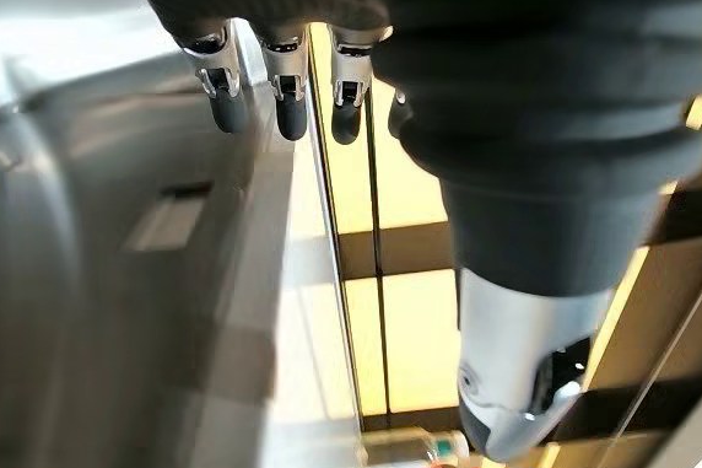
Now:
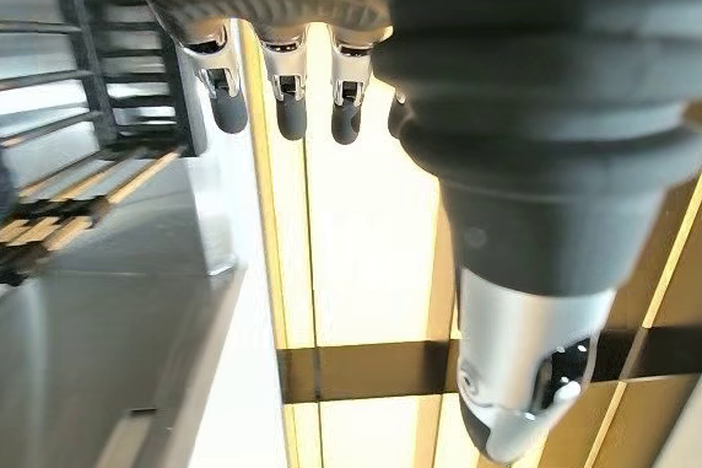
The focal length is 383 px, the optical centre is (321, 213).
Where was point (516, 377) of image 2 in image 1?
on the gripper
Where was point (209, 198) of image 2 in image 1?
out of view
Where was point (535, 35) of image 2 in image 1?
on the gripper
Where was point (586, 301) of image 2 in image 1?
on the gripper
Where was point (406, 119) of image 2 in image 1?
on the gripper
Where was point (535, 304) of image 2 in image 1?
on the gripper
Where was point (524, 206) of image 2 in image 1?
on the gripper
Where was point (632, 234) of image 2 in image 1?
on the gripper
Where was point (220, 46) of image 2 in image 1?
on the gripper
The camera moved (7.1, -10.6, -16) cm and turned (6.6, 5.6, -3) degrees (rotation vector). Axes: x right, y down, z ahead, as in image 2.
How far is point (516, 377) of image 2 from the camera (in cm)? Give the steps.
In image 1: it moves with the camera, so can't triangulate
Depth ≈ 7.1 cm
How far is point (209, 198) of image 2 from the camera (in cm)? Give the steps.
In image 1: out of view, so can't triangulate
Depth ≈ 41.3 cm
